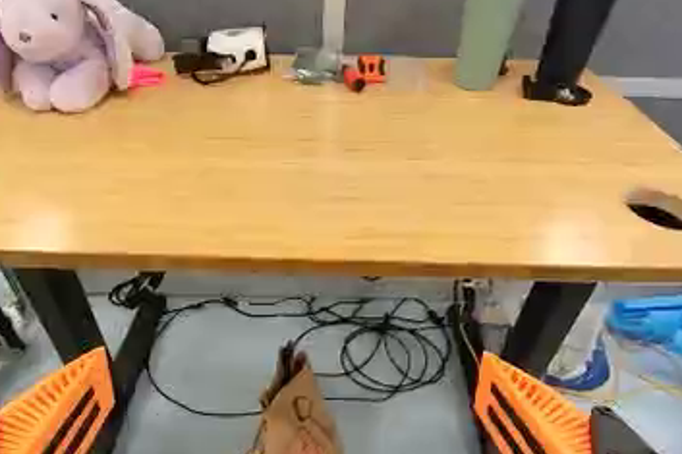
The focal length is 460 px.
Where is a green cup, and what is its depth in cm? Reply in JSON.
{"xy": [489, 26], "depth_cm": 71.0}
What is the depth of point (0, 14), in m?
0.61
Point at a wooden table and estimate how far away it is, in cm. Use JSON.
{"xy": [300, 199], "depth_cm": 53.1}
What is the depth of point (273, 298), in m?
1.40
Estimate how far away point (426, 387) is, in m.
1.18
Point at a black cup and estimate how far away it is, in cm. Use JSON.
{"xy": [576, 35], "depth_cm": 73.7}
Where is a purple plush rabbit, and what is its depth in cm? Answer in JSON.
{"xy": [49, 43], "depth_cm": 63.2}
